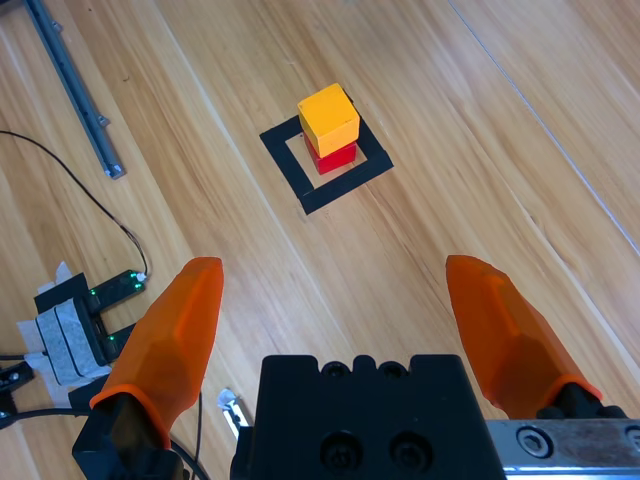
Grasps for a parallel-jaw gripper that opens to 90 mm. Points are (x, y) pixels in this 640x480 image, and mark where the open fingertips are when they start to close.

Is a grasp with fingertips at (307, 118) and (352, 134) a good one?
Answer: No

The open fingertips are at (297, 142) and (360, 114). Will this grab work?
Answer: Yes

